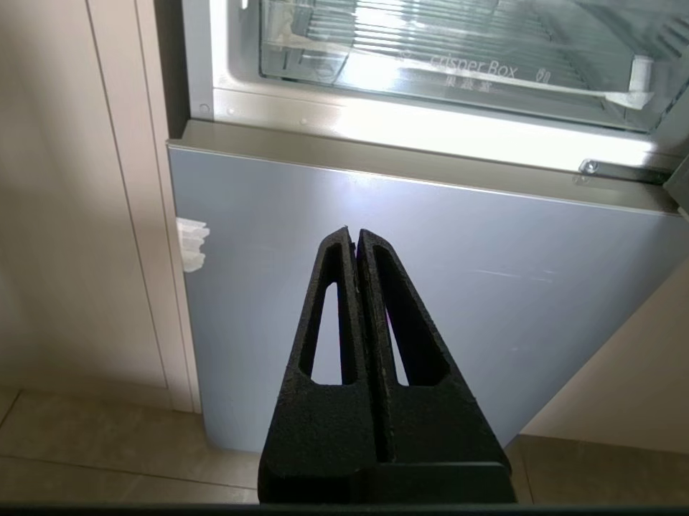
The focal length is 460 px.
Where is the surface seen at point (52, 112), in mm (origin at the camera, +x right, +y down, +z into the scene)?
(-356, -177, 549)

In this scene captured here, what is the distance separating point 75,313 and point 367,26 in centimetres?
69.7

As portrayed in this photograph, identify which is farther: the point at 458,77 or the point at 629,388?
the point at 629,388

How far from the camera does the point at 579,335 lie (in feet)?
2.236

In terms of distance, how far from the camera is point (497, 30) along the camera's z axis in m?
0.483

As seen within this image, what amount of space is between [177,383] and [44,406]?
336 millimetres

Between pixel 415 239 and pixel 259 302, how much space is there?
23.6cm

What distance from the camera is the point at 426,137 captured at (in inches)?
21.38

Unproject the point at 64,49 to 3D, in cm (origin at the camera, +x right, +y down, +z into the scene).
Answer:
(-30.7, -22.9, 49.7)

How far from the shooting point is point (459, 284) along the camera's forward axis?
613 mm

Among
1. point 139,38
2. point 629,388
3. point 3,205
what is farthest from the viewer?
point 629,388

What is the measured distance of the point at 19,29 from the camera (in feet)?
1.580

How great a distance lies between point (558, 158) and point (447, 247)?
0.160 metres

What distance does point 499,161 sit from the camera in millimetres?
558

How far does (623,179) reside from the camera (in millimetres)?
567

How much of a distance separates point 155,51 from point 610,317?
0.658 meters

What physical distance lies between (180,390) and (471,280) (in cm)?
69.4

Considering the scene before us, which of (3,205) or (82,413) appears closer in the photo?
(3,205)

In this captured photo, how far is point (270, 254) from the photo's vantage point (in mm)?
585

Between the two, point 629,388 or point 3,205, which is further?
point 629,388

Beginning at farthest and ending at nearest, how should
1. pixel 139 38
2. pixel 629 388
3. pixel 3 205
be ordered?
pixel 629 388, pixel 3 205, pixel 139 38

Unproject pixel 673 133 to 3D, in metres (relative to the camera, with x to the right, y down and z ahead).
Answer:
(0.362, -0.138, 0.540)

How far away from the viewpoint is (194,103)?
0.520 meters
